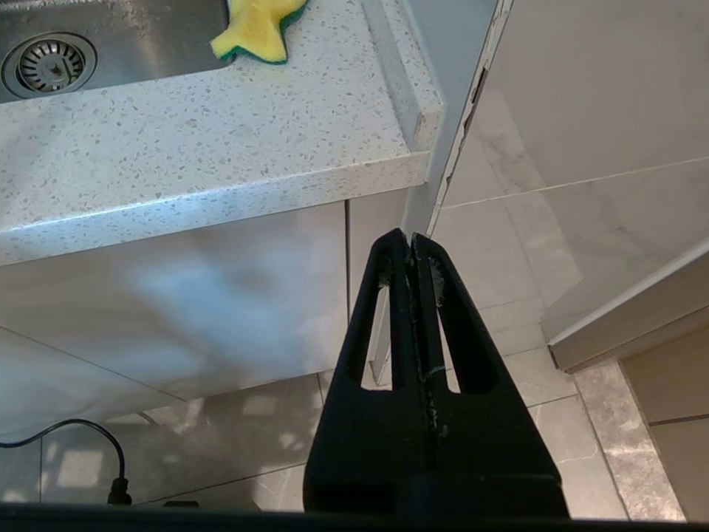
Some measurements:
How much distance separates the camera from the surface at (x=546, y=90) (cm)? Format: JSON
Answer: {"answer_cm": 23.5}
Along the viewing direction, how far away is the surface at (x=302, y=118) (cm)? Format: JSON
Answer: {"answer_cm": 30.3}
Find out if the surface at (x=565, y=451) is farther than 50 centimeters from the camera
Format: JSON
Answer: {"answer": true}
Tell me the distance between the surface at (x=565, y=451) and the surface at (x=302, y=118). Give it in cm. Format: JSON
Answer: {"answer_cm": 90.7}
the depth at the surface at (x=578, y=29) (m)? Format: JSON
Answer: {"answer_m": 0.202}
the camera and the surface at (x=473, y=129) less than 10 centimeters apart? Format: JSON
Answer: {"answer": false}
